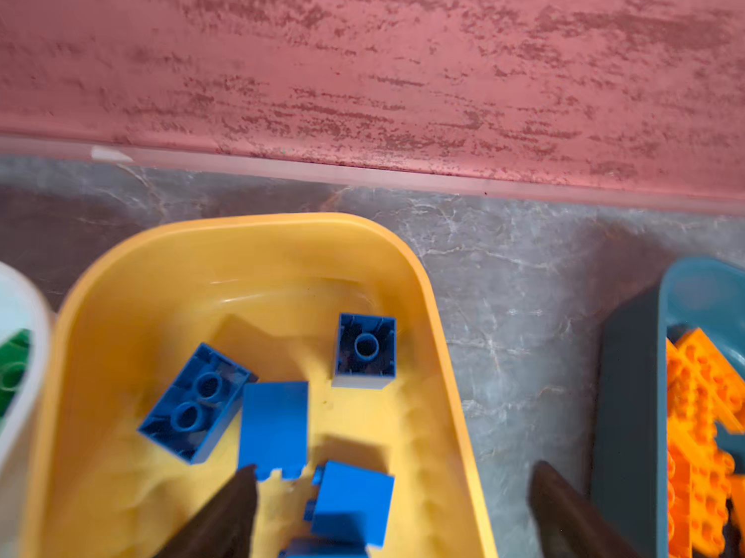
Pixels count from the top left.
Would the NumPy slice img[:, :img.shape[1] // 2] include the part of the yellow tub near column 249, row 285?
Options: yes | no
yes

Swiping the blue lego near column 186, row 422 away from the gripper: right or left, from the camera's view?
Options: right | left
left

